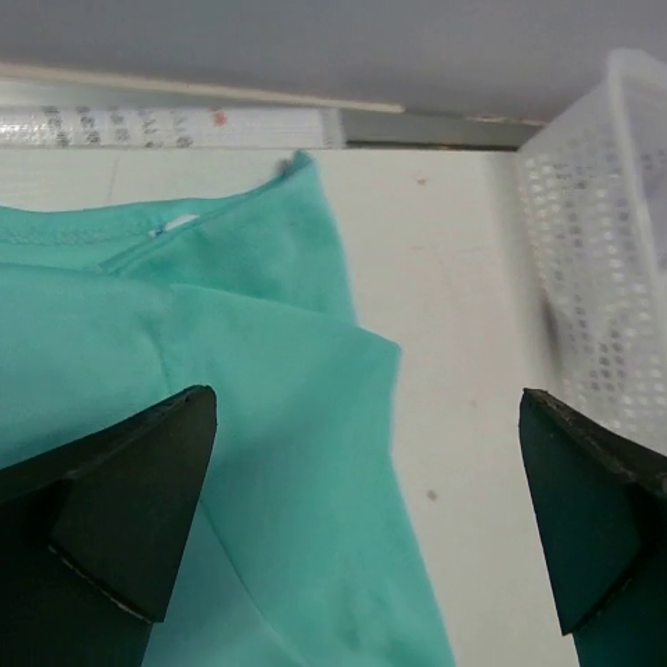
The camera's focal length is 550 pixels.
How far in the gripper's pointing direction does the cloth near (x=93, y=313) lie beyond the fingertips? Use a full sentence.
The approach-axis offset between the TCP and the cloth near (x=93, y=313) is 5.3 cm.
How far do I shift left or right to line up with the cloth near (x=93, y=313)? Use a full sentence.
Measured sideways from the fingers, the position of the cloth near (x=93, y=313) is 10.4 cm to the left.
